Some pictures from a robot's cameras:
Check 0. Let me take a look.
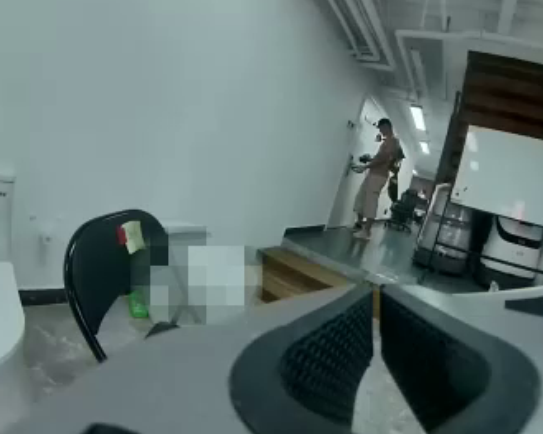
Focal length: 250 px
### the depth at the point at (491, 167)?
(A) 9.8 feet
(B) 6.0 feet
B

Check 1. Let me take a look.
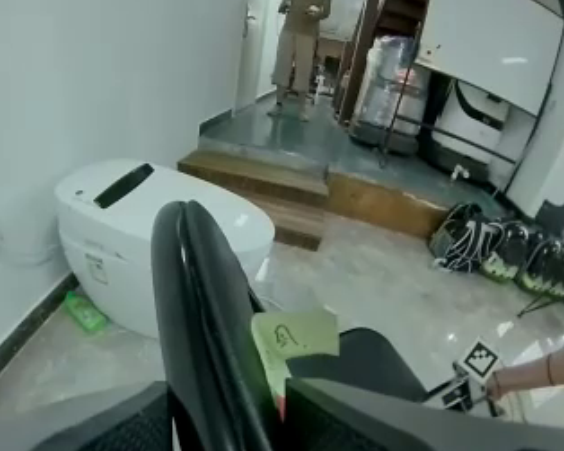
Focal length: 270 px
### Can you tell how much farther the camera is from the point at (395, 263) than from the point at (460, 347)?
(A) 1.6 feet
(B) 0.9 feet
A

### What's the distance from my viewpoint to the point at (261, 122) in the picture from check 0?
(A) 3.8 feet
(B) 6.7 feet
B

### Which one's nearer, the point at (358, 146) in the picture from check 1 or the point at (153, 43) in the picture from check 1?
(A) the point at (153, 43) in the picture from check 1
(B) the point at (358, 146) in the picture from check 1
A

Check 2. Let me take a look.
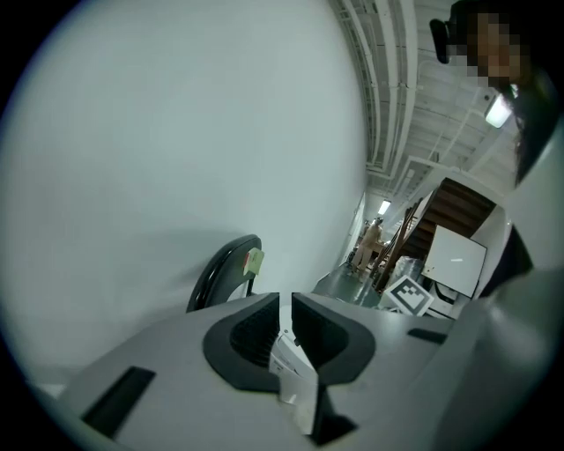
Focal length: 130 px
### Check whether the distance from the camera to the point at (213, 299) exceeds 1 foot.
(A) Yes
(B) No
B

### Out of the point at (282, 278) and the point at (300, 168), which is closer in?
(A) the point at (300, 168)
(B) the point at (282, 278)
A

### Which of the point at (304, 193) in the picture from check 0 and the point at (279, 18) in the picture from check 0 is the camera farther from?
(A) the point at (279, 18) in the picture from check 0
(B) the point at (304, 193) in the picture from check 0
B

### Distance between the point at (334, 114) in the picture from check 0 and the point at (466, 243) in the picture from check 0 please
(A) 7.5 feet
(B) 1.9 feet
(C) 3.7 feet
A

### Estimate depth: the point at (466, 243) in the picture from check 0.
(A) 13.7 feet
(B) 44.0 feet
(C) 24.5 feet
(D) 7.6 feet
D

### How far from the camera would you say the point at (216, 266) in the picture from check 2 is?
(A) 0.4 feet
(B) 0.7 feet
B

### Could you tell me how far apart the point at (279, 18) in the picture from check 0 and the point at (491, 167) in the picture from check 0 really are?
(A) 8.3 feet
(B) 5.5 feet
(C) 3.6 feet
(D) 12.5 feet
A

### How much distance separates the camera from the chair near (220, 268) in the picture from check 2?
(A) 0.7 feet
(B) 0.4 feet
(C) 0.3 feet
A

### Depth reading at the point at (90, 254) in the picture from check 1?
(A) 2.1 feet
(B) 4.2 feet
A

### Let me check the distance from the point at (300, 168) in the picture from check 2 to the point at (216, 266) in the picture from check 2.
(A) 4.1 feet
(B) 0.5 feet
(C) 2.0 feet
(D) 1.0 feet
C

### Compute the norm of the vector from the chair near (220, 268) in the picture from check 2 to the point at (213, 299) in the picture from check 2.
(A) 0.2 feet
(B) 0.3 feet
A

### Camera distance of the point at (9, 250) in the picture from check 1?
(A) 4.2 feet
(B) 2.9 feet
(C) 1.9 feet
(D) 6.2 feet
C

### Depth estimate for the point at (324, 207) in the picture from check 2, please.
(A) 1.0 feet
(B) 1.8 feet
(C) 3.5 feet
C

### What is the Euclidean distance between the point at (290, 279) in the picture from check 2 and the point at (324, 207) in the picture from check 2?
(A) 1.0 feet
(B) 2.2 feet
B

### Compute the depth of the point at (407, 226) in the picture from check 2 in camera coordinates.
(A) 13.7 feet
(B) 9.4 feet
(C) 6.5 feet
B

